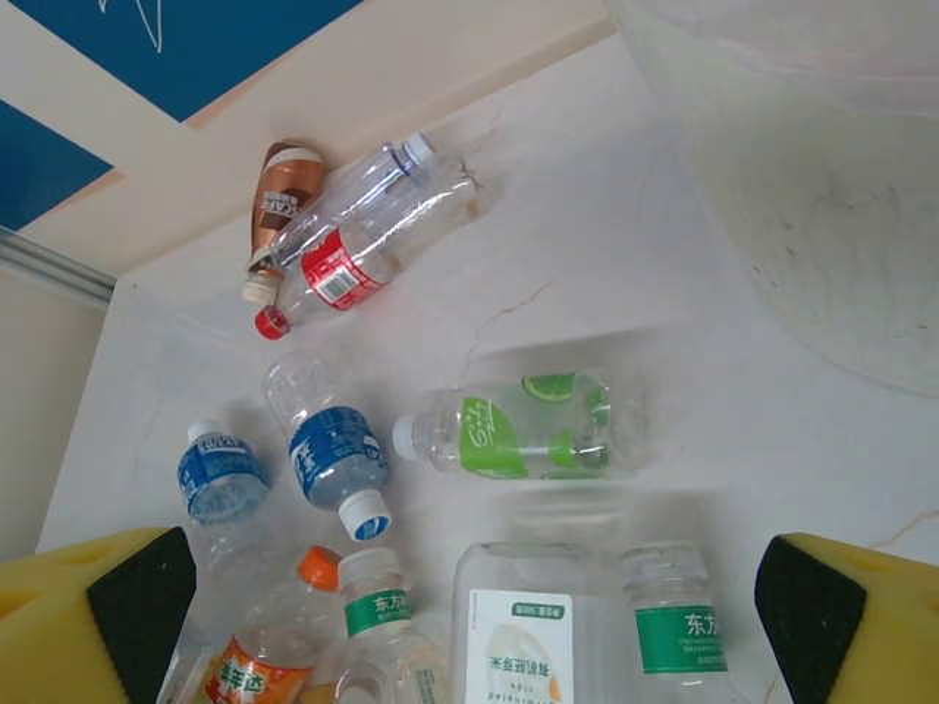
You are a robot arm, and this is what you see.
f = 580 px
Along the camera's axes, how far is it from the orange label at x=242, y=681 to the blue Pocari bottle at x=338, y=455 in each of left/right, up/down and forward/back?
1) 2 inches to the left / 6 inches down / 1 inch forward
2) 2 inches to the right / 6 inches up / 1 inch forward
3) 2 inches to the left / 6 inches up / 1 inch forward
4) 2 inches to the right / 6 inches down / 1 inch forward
2
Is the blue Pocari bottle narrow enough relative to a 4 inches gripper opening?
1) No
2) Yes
2
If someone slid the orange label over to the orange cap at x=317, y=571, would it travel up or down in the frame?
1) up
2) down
1
